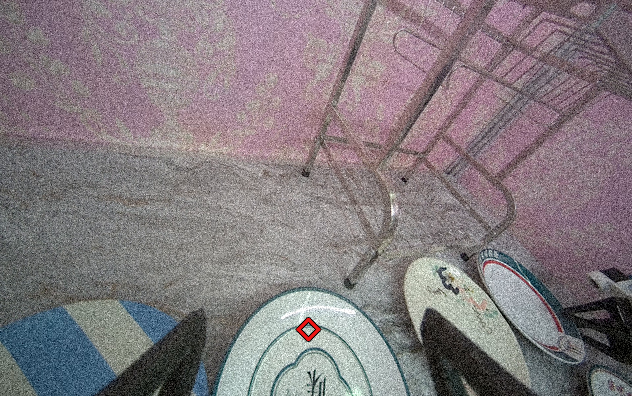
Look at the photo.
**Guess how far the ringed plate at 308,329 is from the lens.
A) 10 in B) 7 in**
A

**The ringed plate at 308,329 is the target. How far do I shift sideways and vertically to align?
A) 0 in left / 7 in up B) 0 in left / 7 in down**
B

